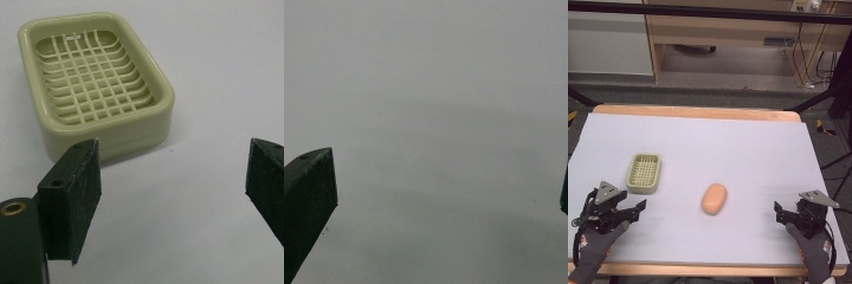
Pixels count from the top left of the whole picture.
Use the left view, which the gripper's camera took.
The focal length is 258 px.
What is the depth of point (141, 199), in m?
0.154
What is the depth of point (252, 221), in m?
0.152
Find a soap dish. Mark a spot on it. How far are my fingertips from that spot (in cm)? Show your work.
Where the fingertips would meet: at (168, 159), depth ≈ 11.4 cm
Soap dish: at (97, 83), depth ≈ 18.7 cm
Ahead = object depth - fingertip depth = 18.7 - 11.4 = 7.3 cm
Right of the fingertips ≈ -4.5 cm
Down from the fingertips ≈ -5.0 cm
Total distance = sqrt(ahead^2 + right^2 + down^2) = sqrt(7.3^2 + (-4.5)^2 + (-5.0)^2) = 9.9 cm
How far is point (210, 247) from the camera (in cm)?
14.1
